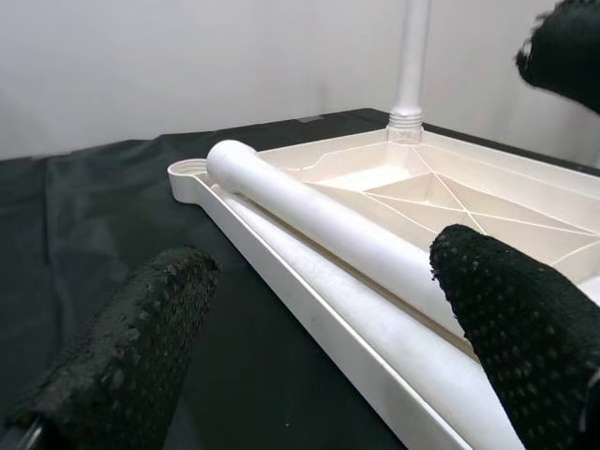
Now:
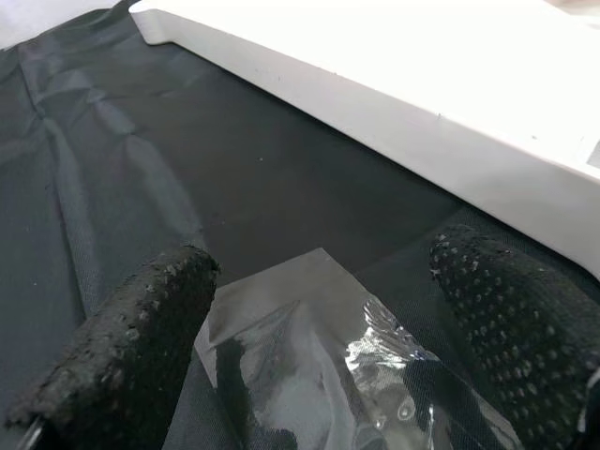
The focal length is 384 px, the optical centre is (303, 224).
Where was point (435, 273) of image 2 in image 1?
on the gripper
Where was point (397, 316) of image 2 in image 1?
out of view
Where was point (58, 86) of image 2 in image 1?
[78, 231]
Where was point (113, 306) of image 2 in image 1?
on the gripper
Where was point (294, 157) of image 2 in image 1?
[316, 418]
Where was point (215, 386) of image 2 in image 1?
out of view
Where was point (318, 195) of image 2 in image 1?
out of view
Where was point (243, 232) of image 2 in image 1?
out of view
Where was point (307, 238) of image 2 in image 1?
out of view
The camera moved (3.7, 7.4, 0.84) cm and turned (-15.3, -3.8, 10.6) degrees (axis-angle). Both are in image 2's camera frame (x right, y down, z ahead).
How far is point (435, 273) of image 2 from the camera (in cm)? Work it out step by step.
In image 1: it moves with the camera, so can't triangulate
Estimated depth ≈ 10.4 cm
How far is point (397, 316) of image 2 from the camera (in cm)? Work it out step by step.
In image 1: out of view, so can't triangulate
Estimated depth ≈ 12.4 cm
